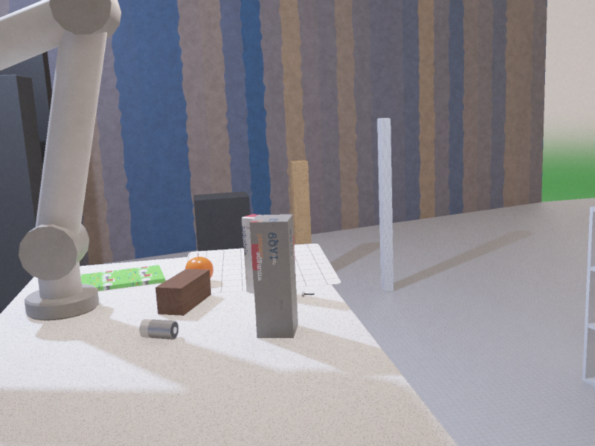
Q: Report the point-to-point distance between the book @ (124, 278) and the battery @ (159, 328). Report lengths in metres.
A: 0.4
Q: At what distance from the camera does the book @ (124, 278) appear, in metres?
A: 1.5
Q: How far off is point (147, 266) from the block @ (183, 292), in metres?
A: 0.4
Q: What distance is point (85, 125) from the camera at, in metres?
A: 1.2
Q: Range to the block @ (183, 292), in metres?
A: 1.2
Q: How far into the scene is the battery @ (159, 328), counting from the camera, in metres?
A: 1.1
